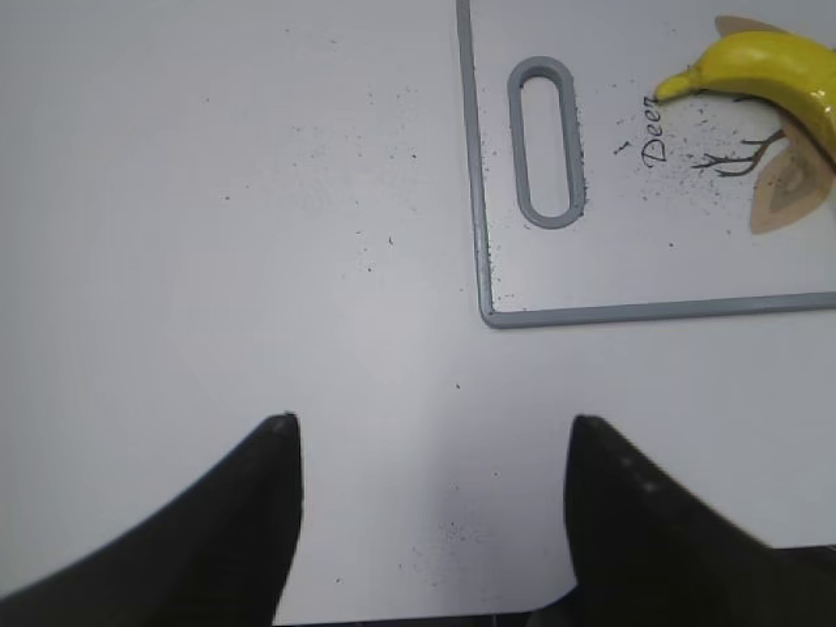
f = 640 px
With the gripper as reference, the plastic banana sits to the right.
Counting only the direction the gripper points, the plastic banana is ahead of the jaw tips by 28.3 centimeters.
